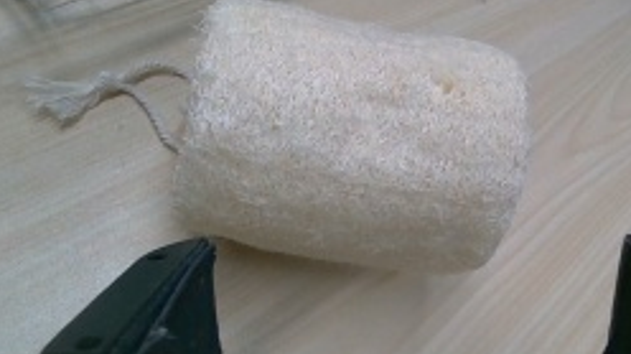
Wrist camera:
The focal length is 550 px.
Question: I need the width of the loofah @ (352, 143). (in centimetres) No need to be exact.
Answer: 8

